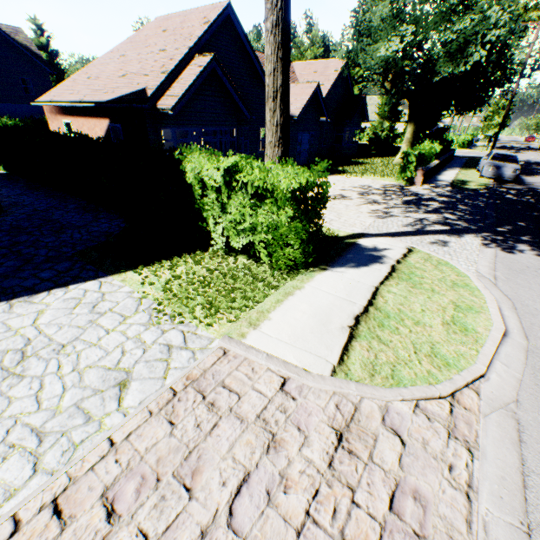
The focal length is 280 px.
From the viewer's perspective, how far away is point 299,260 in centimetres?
594

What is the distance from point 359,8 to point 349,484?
2845cm

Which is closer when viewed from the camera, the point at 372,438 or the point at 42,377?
the point at 372,438

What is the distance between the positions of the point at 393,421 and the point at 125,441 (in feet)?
9.69

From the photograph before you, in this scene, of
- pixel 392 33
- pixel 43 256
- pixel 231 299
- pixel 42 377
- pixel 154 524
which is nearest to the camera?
pixel 154 524

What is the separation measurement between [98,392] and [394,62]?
23878 millimetres

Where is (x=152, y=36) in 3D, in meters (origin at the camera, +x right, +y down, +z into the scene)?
(-6.21, -12.27, 14.73)

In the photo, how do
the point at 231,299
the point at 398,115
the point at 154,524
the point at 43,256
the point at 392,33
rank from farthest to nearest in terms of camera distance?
the point at 398,115 → the point at 392,33 → the point at 43,256 → the point at 231,299 → the point at 154,524

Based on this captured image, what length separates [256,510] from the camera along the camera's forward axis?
2380mm

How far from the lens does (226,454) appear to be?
2.79m

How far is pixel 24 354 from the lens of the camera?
3.89 m

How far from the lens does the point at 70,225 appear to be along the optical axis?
840 centimetres

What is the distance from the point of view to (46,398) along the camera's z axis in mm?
3313

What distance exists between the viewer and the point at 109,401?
331cm

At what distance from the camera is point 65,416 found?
312 cm

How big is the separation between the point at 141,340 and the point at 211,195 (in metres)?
3.72

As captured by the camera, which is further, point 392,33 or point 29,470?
point 392,33

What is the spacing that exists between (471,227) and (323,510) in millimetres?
10290

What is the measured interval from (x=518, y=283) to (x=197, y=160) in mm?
7750

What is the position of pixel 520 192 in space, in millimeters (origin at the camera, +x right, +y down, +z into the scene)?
(13722, -4244, 15377)

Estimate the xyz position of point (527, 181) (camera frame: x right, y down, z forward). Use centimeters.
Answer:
(1739, -599, 1897)

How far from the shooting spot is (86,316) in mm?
4681

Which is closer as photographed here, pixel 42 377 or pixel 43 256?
pixel 42 377
